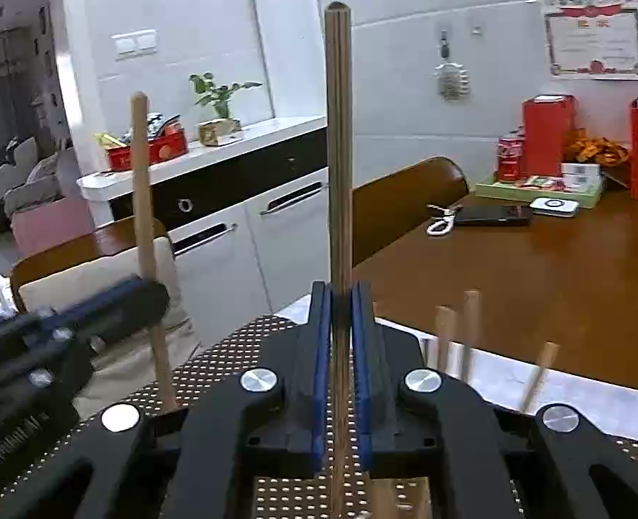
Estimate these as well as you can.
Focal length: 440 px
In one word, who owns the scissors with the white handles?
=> Unknown
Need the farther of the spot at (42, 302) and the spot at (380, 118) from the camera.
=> spot at (380, 118)
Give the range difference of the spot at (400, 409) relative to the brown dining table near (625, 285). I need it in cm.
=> -46.7
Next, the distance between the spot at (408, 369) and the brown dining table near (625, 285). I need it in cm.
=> 63.0
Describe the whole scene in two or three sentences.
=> A black gripper holds an upright wooden stick above a perforated mat, with more sticks standing nearby. Behind it are a brown table with various items on it, wooden chairs and white cabinets with a dark drawer. The room has pale walls, with a certificate hanging at the upper right.
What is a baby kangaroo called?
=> A joey
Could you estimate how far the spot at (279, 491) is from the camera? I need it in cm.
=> 38.9
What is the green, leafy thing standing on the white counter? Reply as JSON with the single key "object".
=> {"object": "potted plant"}
